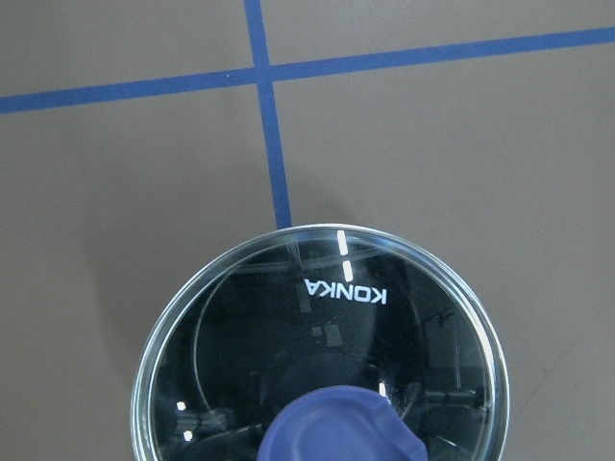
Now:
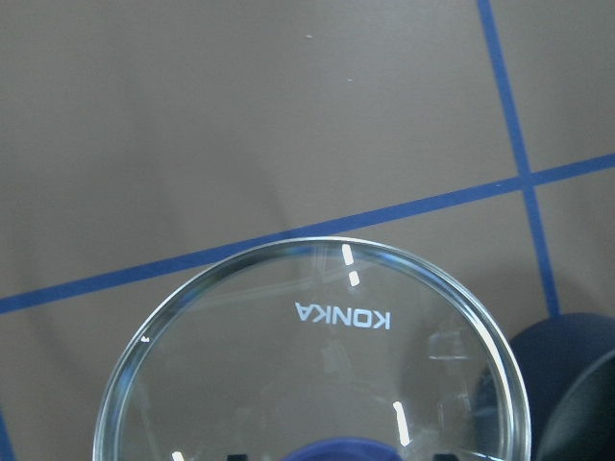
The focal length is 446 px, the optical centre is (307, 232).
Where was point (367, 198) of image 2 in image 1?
[69, 74]
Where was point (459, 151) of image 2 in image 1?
[183, 31]
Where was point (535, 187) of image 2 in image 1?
[273, 82]
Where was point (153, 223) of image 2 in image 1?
out of view
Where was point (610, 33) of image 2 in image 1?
out of view
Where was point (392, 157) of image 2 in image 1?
[102, 31]
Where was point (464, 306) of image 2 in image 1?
moved
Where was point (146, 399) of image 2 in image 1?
out of view
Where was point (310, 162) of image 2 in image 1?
out of view
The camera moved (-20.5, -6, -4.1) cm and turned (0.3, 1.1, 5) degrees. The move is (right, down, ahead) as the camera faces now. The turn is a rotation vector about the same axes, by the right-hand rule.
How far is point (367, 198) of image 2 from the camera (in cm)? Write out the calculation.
Match in image 1: (69, 74)
Lens distortion: small
With the camera's turn undone = (69, 74) rotated by (-0.3, -1.1, -5) degrees = (45, 97)
Disparity in x = 45 − 367 = -322 px
Pixels from centre = 45 − 307 = -262 px
Depth = (focal length × move right − pixels from centre × move ahead) ÷ disparity = (446 × (-20.5) − (-262) × (-4.1)) ÷ (-322) = (-9143 − 1074.2) ÷ (-322) = -10217.2 ÷ (-322) = 31.7 cm
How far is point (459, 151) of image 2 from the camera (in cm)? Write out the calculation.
Match in image 1: (183, 31)
Lens distortion: small
With the camera's turn undone = (183, 31) rotated by (-0.3, -1.1, -5) degrees = (157, 45)
Disparity in x = 157 − 459 = -302 px
Pixels from centre = 157 − 307 = -150 px
Depth = (focal length × move right − pixels from centre × move ahead) ÷ disparity = (446 × (-20.5) − (-150) × (-4.1)) ÷ (-302) = (-9143 − 615) ÷ (-302) = -9758 ÷ (-302) = 32.3 cm
